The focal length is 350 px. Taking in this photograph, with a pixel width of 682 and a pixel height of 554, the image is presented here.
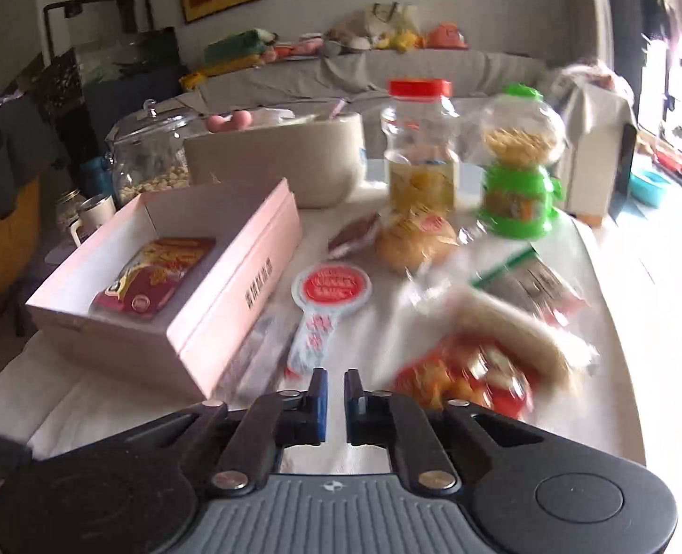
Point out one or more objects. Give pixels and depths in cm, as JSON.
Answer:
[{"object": "red round-topped lollipop pack", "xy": [329, 291], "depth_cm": 28.6}, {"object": "beige tub", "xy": [282, 160], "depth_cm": 37.3}, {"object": "red packet", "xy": [465, 381], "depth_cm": 18.5}, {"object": "pink box", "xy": [235, 296], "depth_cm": 23.4}, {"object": "red-lidded jar", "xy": [421, 150], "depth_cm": 33.5}]

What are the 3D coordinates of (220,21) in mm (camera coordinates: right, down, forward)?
(-842, -1845, 1909)

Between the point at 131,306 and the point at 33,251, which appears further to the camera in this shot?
the point at 33,251

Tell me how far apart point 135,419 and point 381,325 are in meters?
0.190

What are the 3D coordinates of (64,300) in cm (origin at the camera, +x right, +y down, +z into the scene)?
(-26.8, 1.9, 26.2)

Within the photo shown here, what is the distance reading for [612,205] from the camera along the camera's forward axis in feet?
4.876

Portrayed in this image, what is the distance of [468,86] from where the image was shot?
1.637m

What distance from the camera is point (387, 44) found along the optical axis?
1674 millimetres

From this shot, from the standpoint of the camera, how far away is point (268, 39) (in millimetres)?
1860

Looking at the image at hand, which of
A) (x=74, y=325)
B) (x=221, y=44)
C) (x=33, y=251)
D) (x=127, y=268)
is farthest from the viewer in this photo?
(x=221, y=44)

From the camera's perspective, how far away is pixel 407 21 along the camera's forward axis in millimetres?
1603

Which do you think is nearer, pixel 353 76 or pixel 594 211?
pixel 594 211

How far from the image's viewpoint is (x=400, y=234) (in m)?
0.283

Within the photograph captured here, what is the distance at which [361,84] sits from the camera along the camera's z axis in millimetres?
1793

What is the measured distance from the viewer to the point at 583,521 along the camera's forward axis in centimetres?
3.6

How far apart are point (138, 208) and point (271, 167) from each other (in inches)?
6.51

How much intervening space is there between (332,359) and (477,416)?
0.157m

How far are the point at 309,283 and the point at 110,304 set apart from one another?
7.89 inches
